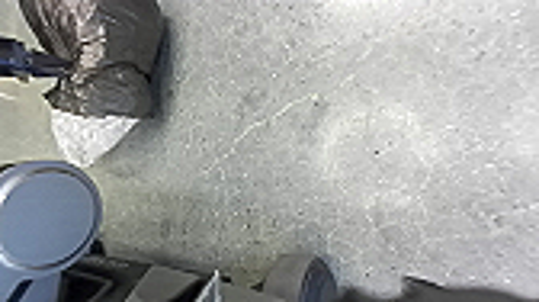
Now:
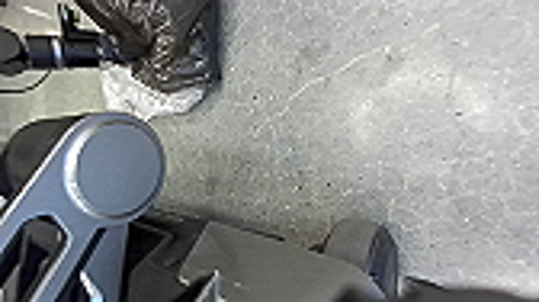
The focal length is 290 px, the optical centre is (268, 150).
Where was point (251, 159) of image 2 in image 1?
[203, 200]
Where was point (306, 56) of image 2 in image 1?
[247, 102]
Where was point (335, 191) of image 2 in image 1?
[279, 227]
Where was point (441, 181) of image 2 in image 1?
[367, 213]
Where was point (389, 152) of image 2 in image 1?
[323, 188]
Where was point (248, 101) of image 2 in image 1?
[198, 143]
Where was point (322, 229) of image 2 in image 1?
[270, 266]
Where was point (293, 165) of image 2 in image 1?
[241, 204]
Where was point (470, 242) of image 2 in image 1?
[396, 268]
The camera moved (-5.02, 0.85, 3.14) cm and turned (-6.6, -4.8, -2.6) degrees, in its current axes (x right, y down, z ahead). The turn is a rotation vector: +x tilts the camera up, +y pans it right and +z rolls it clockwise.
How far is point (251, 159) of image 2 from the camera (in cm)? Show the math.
In image 1: (203, 200)
Lens distortion: small
With the camera's turn undone = (203, 200) rotated by (6.6, 4.8, 2.6) degrees = (227, 163)
Parallax in x = 227 - 251 = -24 px
Pixels from centre = 227 - 268 = -41 px
Depth = (focal length * move right - pixels from centre * move ahead) / parallax = (290 * (-5.02) - (-41) * 3.14) / (-24) = (-1455.8 - (-128.74)) / (-24) = -1327.06 / (-24) = 55.3 cm
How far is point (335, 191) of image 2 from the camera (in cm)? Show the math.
In image 1: (279, 227)
Lens distortion: small
With the camera's turn undone = (279, 227) rotated by (6.6, 4.8, 2.6) degrees = (300, 193)
Parallax in x = 300 - 335 = -35 px
Pixels from centre = 300 - 268 = 32 px
Depth = (focal length * move right - pixels from centre * move ahead) / parallax = (290 * (-5.02) - 32 * 3.14) / (-35) = (-1455.8 - 100.48) / (-35) = -1556.28 / (-35) = 44.5 cm
